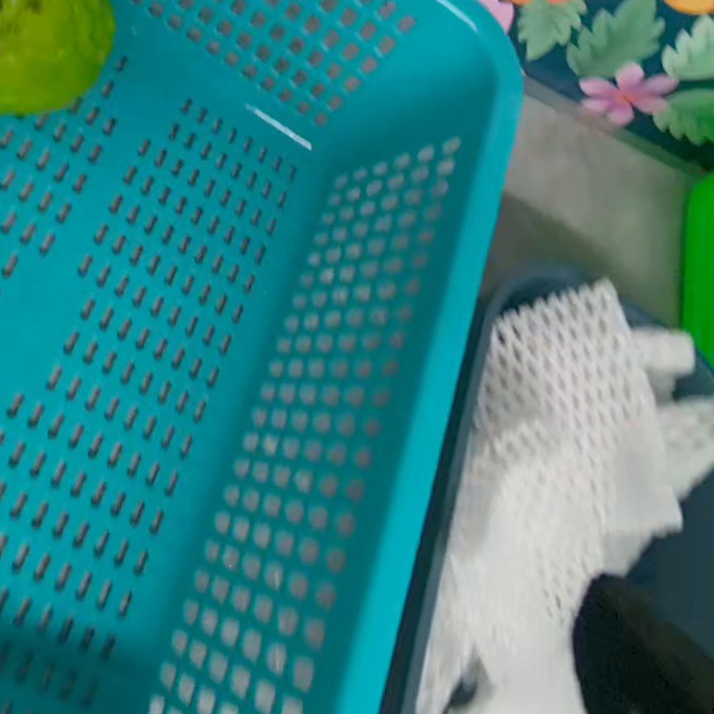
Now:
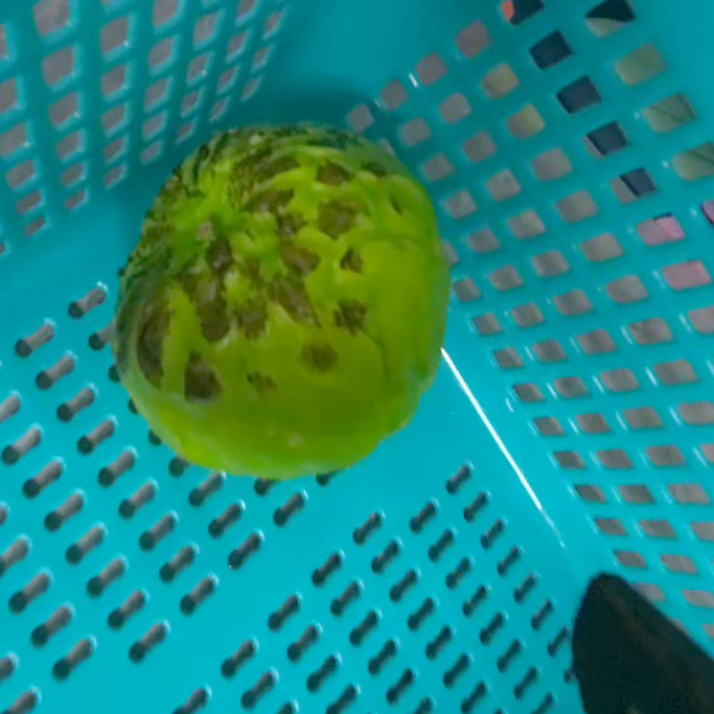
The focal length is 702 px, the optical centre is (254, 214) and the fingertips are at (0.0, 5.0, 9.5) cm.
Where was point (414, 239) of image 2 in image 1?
out of view
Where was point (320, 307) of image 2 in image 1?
out of view
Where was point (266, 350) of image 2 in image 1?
[8, 14]
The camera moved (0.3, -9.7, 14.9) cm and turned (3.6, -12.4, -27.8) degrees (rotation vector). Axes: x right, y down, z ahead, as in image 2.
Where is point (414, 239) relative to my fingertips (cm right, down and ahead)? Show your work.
In image 1: out of view, so can't triangulate
Depth by eye: about 13.5 cm
Right of the camera = (x - centre x) * depth / focal length = (414 - 254) * 13.5 / 702 = 3.1 cm
Down from the camera = (y - centre y) * depth / focal length = (239 - 214) * 13.5 / 702 = 0.5 cm
From the fingertips = (right, down, depth) - fingertips = (3.1, 0.5, 13.5) - (0.0, 5.0, 9.5) = (3.1, -4.5, 4.0) cm
Between the fingers? no
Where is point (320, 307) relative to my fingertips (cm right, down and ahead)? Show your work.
In image 1: out of view, so can't triangulate
Depth by eye: about 12.5 cm
Right of the camera = (x - centre x) * depth / focal length = (320 - 254) * 12.5 / 702 = 1.2 cm
Down from the camera = (y - centre y) * depth / focal length = (307 - 214) * 12.5 / 702 = 1.7 cm
From the fingertips = (right, down, depth) - fingertips = (1.2, 1.7, 12.5) - (0.0, 5.0, 9.5) = (1.2, -3.3, 3.0) cm
Between the fingers? no
